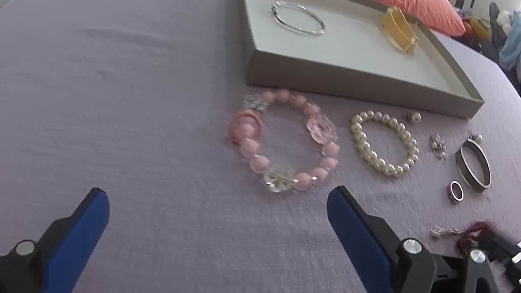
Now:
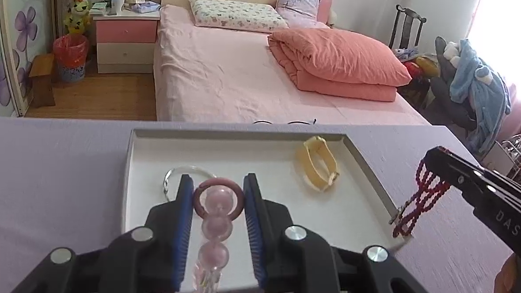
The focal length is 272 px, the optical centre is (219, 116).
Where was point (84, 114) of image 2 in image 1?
hidden
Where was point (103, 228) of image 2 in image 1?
[217, 30]
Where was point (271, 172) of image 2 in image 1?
[362, 28]
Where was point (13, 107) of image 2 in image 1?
hidden
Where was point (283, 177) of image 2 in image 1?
[371, 32]
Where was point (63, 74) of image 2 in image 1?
out of view
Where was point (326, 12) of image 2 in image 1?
out of view
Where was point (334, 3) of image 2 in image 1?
out of view
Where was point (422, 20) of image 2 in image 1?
out of view
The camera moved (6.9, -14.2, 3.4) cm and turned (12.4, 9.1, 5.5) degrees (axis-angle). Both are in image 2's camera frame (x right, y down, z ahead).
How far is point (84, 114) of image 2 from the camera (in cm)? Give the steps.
In image 1: hidden, so can't triangulate
Estimated depth ≈ 149.0 cm
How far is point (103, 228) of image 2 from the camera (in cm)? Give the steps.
In image 1: (217, 30)
Lens distortion: too large to triangulate
Estimated depth ≈ 24.7 cm
